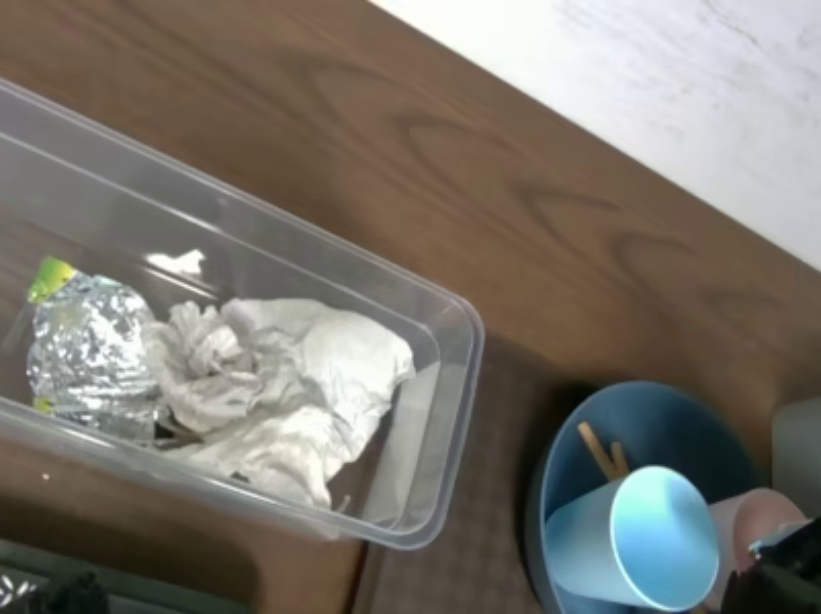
[request] Suppose each object is pasted where the other one was. Is the pink cup now to the right or left of the white tissue?
[reply] left
[request] Suppose the lens faces north horizontally: is the foil wrapper more to the east or west of the image centre?
[reply] west
[request] Moving the white tissue the greatest distance sideways to touch a side border, which border, left or right, would it touch?
[reply] right
[request] After mirroring the image top-to-bottom, is the pink cup on the right or left side?
[reply] right
[request] For someone facing the lens head-on, which arm, right or left, could reach the foil wrapper without crossing their body?
[reply] right
